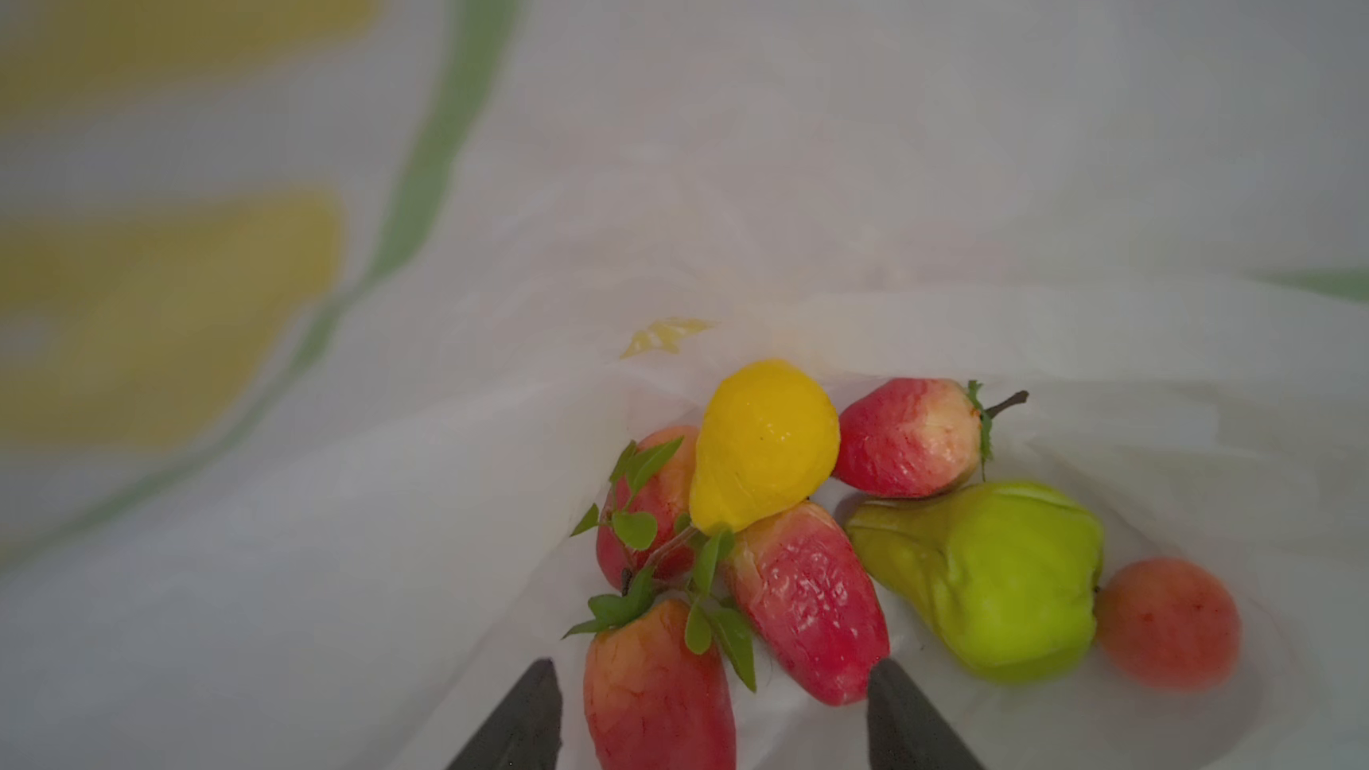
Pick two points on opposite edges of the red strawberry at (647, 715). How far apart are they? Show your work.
Real span ≈ 5.3 cm
Edge pixels: (589, 726), (730, 700)
Span in the image = √((730 − 589)² + (726 − 700)²) = 143 px
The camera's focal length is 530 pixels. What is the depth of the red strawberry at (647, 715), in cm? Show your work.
Depth = focal length × real span ÷ span in the image = 530 × 5.3 ÷ 143 = 19.6 cm
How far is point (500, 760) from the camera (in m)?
0.066
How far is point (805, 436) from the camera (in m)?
0.196
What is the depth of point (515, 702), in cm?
7.6
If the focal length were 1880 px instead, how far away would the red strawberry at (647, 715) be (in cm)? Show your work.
Depth = focal length × real span ÷ span in the image = 1880 × 5.3 ÷ 143 = 69.7 cm
